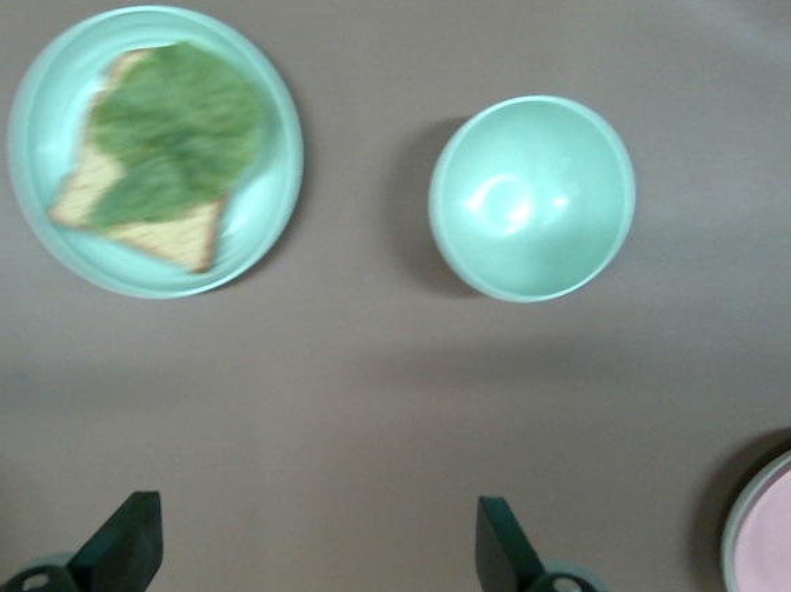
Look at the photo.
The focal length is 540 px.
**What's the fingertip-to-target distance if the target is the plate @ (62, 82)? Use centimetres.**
36.9

